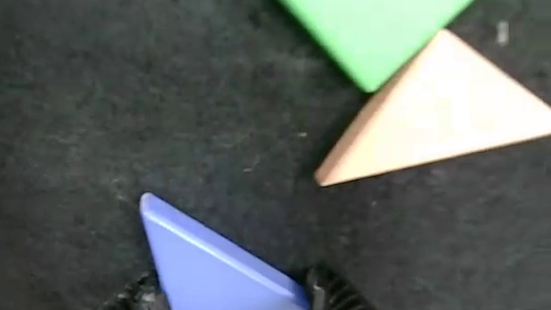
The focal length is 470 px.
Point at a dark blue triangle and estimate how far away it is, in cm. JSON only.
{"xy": [215, 289], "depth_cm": 12.4}
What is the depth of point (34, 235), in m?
0.123
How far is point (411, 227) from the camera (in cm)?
11.9
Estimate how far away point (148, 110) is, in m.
0.107
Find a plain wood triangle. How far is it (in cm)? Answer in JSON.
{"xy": [443, 107], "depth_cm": 9.8}
